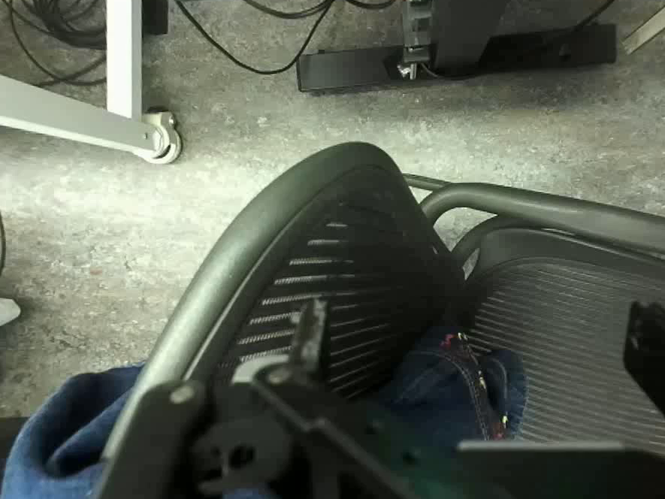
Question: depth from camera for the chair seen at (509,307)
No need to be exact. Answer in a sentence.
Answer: The distance between the lens and the chair seen at (509,307) is 74 cm.

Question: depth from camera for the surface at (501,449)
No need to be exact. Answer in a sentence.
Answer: The distance between the lens and the surface at (501,449) is 9 cm.

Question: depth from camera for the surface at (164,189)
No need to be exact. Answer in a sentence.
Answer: The distance between the lens and the surface at (164,189) is 124 cm.

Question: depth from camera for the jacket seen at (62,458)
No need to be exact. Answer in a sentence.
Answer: The distance between the lens and the jacket seen at (62,458) is 25 cm.

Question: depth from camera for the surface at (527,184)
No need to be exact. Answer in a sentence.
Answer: The distance between the lens and the surface at (527,184) is 113 cm.

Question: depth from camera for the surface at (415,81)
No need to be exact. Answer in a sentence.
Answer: The distance between the lens and the surface at (415,81) is 111 cm.

